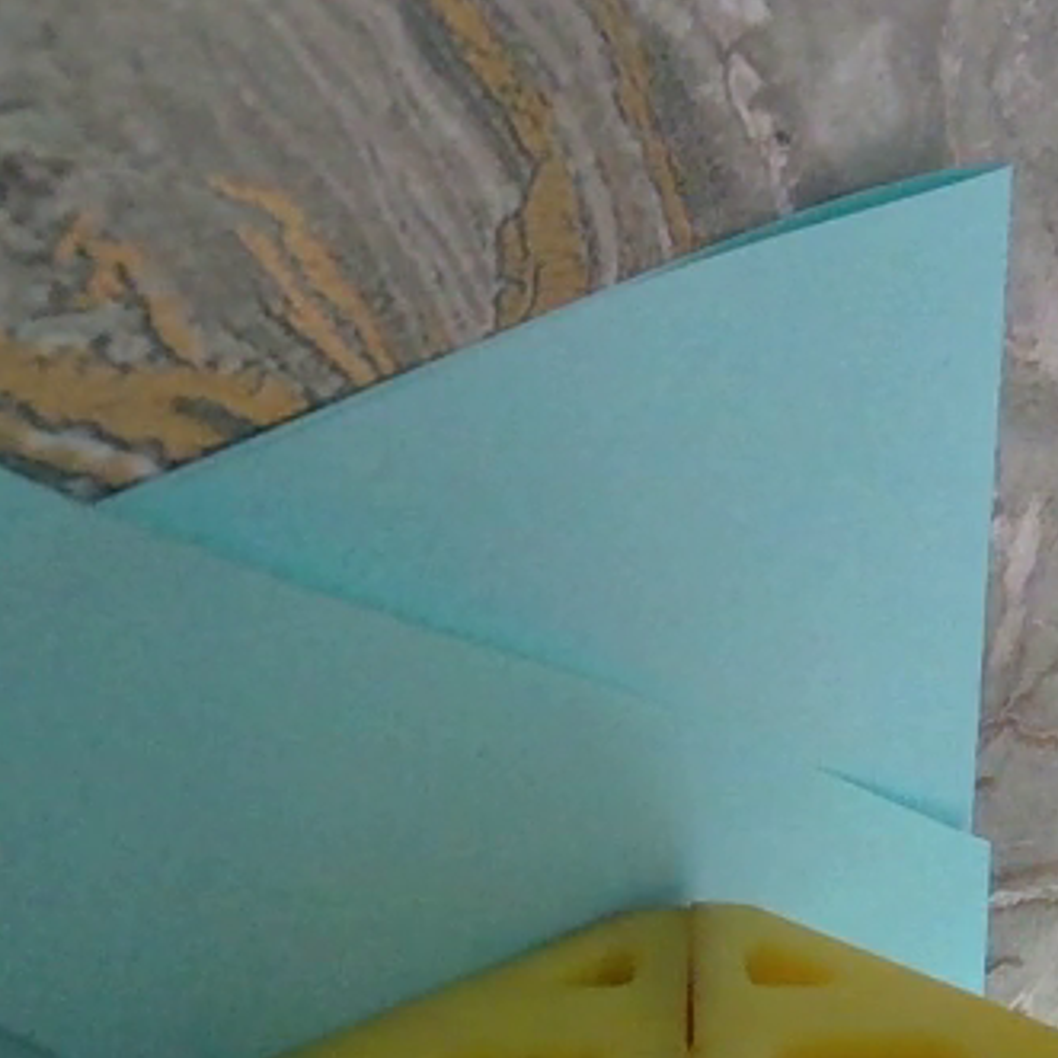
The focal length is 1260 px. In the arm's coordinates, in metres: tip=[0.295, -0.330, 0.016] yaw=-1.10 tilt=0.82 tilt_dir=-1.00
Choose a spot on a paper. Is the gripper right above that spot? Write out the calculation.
Paper: pixel (155, 803)
Spot straight below the gripper: (662, 962)
Offset right in the image ≈ -0.035 m
Offset up in the image ≈ 0.031 m
Image right, in the arm's axes = (cos(yaw), sin(yaw)) = (cos(-1.10), sin(-1.10)) = (0.454, -0.891)
Image up, in the arm's axes = (-sin(yaw), cos(yaw)) = (0.891, 0.454)
Move = offset right × image right + offset up × image up = -0.035 × (0.454, -0.891) + 0.031 × (0.891, 0.454) = (0.012, 0.045) m
Goal = tip + move = (0.295, -0.330) + (0.012, 0.045) = (0.307, -0.285) m
Length of the move = √(0.012² + 0.045²) = 0.047 m
Lined up (within 0.02 m)? 0.047 ≥ 0.02, so no
